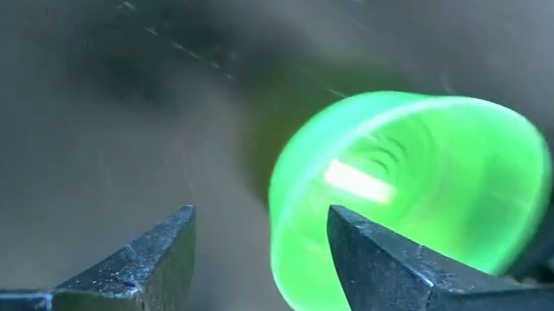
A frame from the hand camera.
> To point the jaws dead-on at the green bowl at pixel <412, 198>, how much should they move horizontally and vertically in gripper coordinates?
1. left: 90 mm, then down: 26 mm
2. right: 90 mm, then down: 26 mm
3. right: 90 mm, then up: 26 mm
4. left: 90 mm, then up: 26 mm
2
